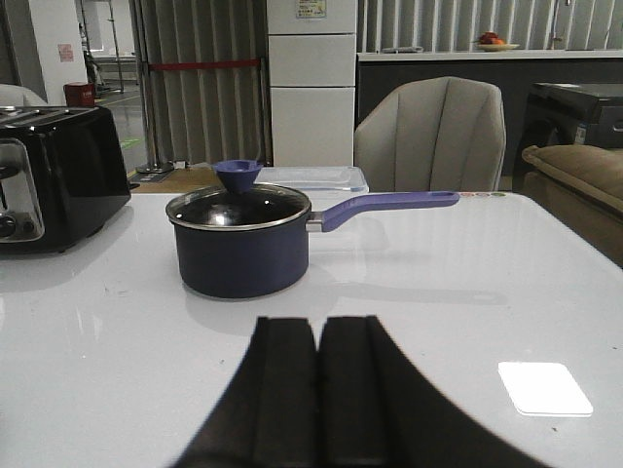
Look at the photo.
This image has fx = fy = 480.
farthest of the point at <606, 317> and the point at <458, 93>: point at <458, 93>
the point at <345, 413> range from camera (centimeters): 8.6
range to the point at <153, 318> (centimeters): 51.1
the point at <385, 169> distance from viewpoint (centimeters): 160.8
